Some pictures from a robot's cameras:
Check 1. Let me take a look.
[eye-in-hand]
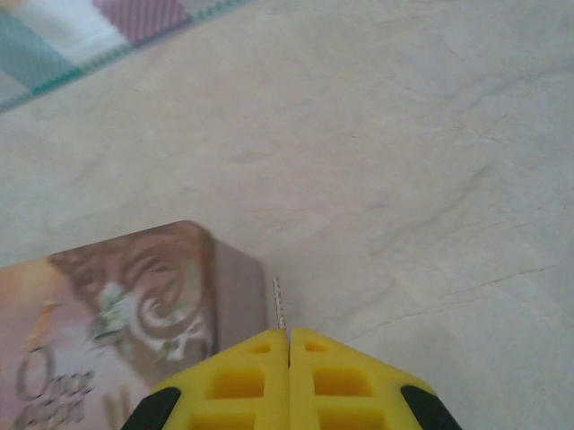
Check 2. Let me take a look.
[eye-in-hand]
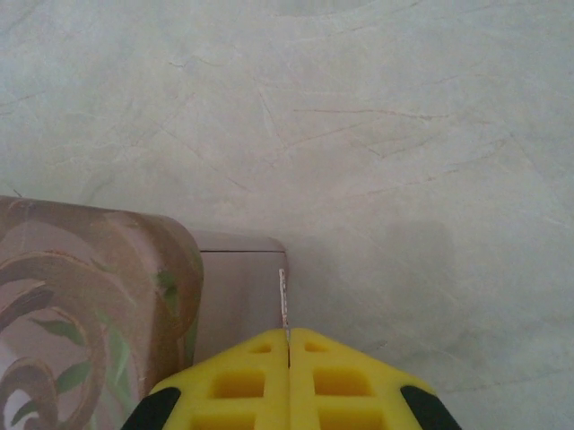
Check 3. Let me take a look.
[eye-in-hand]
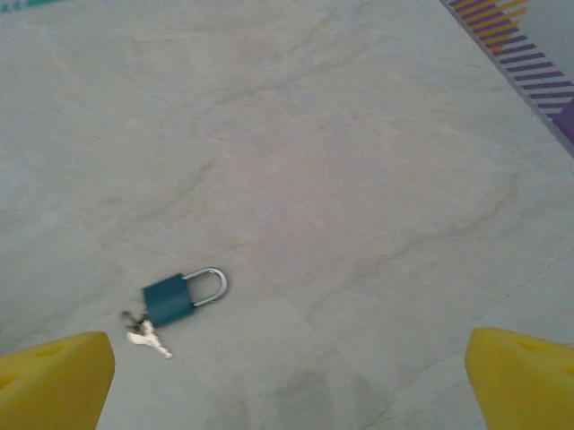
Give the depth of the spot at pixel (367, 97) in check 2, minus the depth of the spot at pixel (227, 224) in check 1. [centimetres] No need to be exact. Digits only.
-14
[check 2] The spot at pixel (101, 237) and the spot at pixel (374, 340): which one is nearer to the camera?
spot at pixel (101, 237)
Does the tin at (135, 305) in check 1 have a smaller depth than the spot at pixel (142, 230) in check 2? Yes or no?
No.
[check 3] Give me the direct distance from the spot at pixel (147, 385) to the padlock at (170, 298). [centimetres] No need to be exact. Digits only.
5
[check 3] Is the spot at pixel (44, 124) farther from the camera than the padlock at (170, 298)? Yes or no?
Yes.
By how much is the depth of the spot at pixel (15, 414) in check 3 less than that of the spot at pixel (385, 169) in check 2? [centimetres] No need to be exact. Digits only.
7
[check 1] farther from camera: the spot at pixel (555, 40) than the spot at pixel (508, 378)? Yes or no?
Yes.
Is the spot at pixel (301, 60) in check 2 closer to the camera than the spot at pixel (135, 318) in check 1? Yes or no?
Yes.
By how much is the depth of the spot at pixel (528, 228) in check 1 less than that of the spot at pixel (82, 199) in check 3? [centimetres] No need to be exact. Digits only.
4
